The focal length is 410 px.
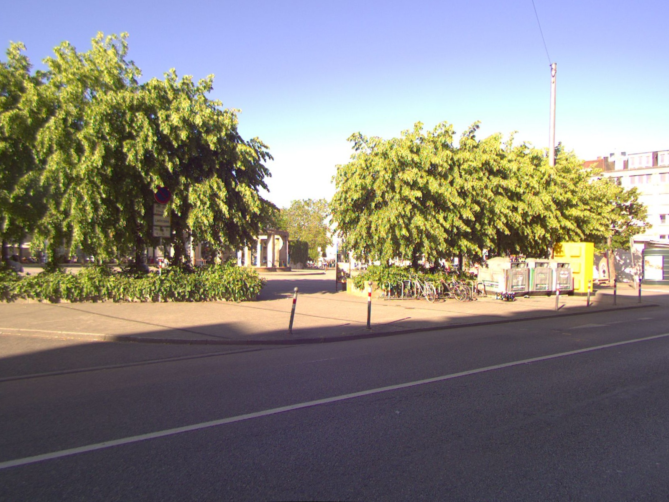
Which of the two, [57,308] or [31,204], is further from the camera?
[31,204]

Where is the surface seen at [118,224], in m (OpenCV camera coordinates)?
(-6.76, -0.79, 12.54)

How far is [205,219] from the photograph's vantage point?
13.3 meters

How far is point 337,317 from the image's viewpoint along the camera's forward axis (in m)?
10.7

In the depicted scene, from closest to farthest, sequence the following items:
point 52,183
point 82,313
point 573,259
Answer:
point 82,313 < point 52,183 < point 573,259

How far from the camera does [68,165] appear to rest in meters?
11.0

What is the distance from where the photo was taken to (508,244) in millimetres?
20811

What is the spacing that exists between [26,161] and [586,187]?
78.2ft

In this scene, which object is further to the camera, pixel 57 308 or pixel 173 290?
pixel 173 290

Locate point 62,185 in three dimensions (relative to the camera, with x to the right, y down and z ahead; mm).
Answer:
(-8409, -1935, 12331)

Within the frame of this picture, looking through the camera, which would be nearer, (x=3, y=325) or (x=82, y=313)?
(x=3, y=325)

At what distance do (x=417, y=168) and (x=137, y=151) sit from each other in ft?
33.7

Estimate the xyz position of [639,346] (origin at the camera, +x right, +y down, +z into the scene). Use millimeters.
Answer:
(5498, 1653, 7741)

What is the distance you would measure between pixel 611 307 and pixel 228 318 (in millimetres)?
13423

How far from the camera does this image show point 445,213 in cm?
1690

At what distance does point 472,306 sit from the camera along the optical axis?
1370 centimetres

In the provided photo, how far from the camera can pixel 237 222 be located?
1385cm

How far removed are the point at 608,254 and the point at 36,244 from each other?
4260 cm

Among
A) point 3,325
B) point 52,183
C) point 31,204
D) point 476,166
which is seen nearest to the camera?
point 3,325

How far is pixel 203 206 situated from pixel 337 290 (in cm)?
687

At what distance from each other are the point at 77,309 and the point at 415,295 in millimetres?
11493

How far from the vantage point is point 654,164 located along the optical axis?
68653 mm

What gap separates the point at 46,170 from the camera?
10.8m
